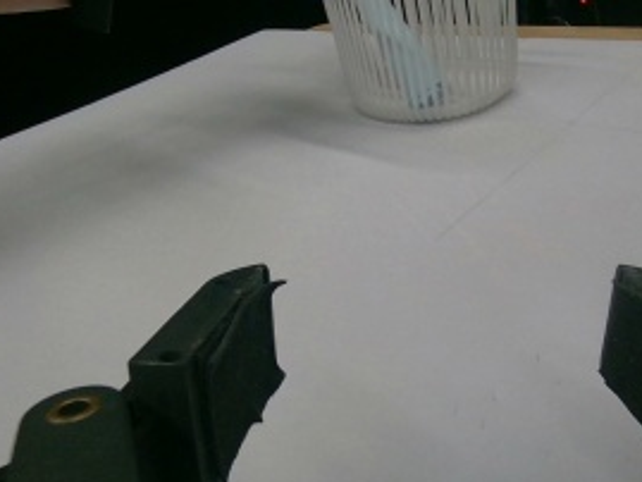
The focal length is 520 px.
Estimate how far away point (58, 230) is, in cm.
32.7
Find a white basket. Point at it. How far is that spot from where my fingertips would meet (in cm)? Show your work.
Where the fingertips would meet: pixel (438, 316), depth ≈ 11.2 cm
White basket: pixel (428, 51), depth ≈ 31.3 cm
Ahead = object depth - fingertip depth = 31.3 - 11.2 = 20.1 cm
Right of the fingertips ≈ 1.0 cm
Down from the fingertips ≈ -14.8 cm
Straight-line distance = √(ahead² + right² + down²) = √(20.1² + 1.0² + (-14.8)²) = 25.0 cm
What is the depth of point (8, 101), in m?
0.587
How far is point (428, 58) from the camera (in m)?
0.315
